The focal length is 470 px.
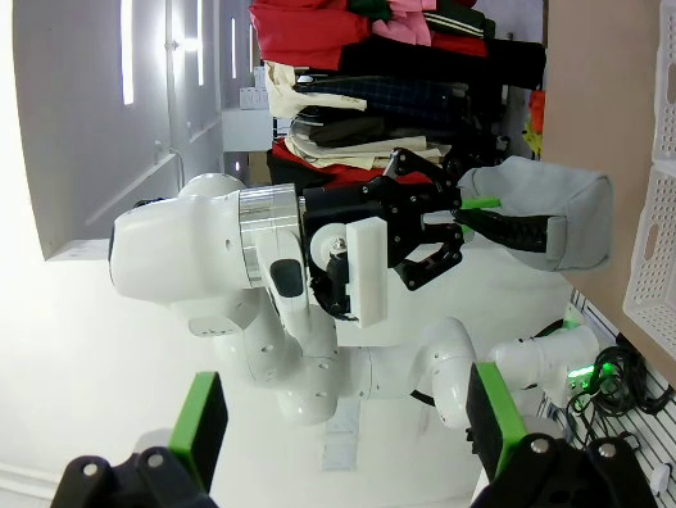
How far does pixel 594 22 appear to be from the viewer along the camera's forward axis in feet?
2.104

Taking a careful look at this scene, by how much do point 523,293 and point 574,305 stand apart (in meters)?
0.737

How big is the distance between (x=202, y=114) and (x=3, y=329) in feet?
11.566

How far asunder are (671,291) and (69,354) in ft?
7.617

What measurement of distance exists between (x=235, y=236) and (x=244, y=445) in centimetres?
211.5

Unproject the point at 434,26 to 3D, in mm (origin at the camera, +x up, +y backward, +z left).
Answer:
(865, -1600, -365)

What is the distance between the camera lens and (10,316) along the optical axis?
1.876 metres

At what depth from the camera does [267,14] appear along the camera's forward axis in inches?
63.21

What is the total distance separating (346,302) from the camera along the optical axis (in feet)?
1.148

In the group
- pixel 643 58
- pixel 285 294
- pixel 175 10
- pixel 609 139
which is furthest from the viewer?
pixel 175 10

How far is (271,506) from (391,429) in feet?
2.938

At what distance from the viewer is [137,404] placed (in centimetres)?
208.9

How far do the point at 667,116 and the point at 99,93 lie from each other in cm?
271.5

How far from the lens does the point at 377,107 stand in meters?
1.732

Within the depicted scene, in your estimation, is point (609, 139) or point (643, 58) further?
point (609, 139)

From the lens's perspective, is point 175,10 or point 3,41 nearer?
point 3,41

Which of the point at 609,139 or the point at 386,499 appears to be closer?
the point at 609,139

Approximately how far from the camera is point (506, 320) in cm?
179.1

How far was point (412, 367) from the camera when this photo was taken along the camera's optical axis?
91.0 centimetres

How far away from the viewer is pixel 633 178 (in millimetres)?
614

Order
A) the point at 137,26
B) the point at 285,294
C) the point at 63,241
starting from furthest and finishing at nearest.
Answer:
the point at 137,26 → the point at 63,241 → the point at 285,294

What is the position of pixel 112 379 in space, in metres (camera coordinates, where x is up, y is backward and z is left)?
(-0.611, -2.030, 1.098)

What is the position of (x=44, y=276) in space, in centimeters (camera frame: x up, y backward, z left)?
(-10.7, -182.3, 133.4)
